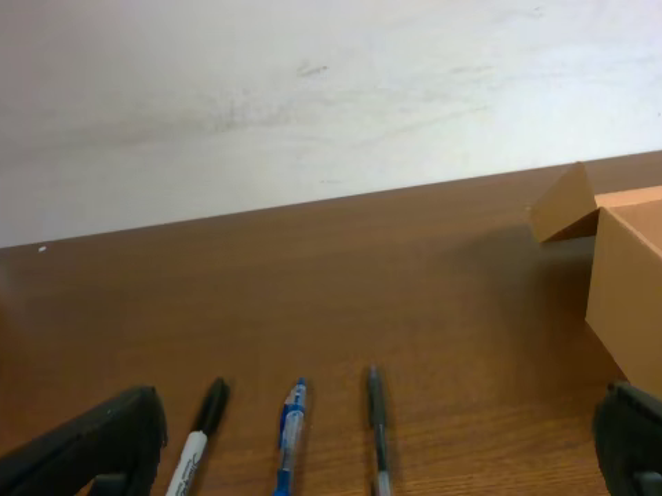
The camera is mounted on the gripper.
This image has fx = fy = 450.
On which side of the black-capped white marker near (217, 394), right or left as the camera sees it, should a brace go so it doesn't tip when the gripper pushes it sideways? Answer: left
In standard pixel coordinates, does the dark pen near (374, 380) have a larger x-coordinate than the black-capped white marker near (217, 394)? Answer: yes
